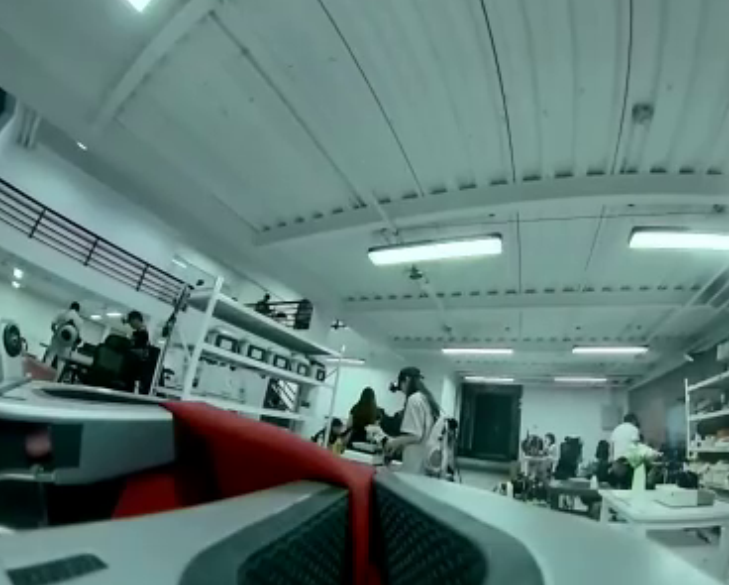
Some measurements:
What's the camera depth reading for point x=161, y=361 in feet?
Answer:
7.7 feet
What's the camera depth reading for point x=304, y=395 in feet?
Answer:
12.5 feet
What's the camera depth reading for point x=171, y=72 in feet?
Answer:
5.4 feet
